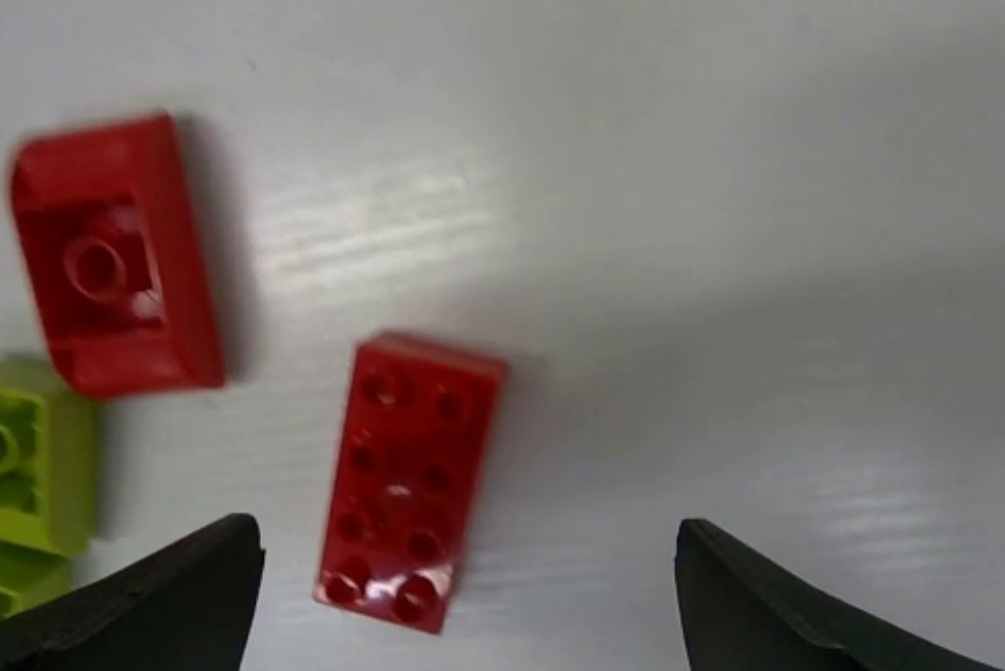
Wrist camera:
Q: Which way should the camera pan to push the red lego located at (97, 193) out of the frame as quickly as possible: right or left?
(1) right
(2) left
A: 1
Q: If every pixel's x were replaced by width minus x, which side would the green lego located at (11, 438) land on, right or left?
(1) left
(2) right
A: 2
